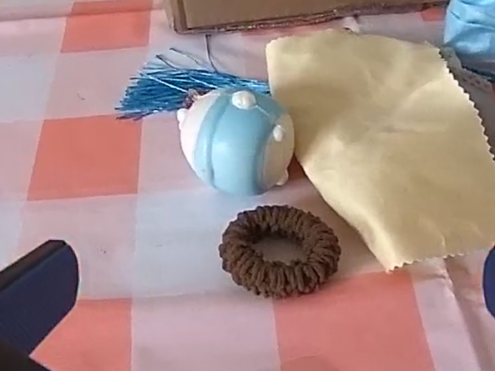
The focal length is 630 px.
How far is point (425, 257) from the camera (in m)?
0.226
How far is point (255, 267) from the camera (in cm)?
22.5
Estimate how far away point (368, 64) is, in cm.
30.2
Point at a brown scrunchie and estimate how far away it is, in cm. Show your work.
Position in the image: (249, 268)
Edge pixels: (219, 251), (340, 251)
Span in pixels = 340 - 219 = 121 px
Physical span: about 4.6 cm
Depth = focal length * physical span / span in pixels = 630 * 4.6 / 121 = 24.0 cm
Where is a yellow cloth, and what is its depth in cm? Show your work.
Position in the image: (393, 147)
Edge pixels: (306, 173), (474, 108)
Span in pixels = sqrt((474 - 306)^2 + (173 - 108)^2) = 180 px
Physical span: about 7.7 cm
Depth = focal length * physical span / span in pixels = 630 * 7.7 / 180 = 26.9 cm
